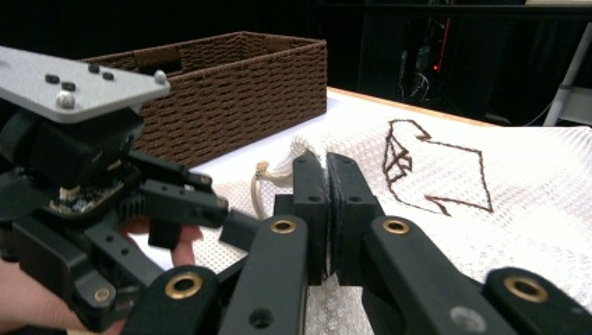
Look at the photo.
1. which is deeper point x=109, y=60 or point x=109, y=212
Point x=109, y=60
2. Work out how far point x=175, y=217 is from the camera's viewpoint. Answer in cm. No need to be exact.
18 centimeters
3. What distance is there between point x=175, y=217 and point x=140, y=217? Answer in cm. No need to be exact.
3 centimeters
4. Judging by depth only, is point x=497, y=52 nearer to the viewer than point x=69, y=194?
No
